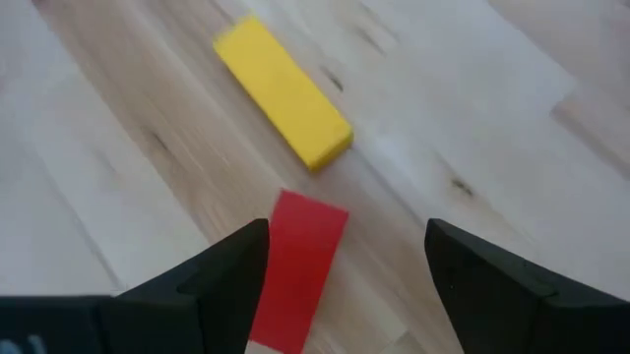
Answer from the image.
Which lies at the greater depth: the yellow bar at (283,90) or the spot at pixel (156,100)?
the spot at pixel (156,100)
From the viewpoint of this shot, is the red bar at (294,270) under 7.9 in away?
yes
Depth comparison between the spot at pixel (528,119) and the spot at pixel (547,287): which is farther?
the spot at pixel (528,119)
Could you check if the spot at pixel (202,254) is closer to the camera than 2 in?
no
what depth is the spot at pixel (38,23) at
7.1 in
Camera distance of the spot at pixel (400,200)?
5.5 in
